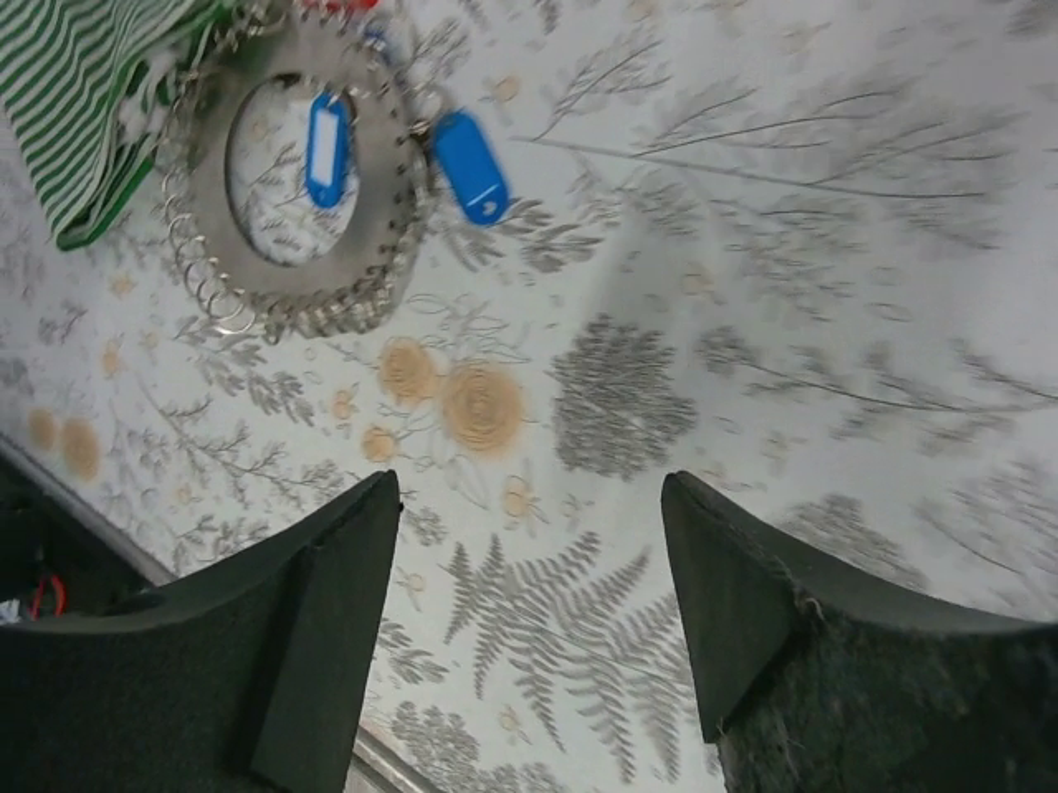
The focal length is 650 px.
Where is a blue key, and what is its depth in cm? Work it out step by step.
Pixel: (460, 147)
Opposite edges: (445, 116), (496, 222)
Span in pixels = sqrt((496 - 445)^2 + (222 - 116)^2) = 118 px
Physical span: about 4.8 cm
Distance from the camera = focal length * physical span / span in pixels = 650 * 4.8 / 118 = 26.4 cm
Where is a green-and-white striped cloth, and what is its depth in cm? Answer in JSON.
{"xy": [90, 66], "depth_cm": 33.4}
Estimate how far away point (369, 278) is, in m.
0.284
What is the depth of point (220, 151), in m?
0.317
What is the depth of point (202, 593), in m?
0.079
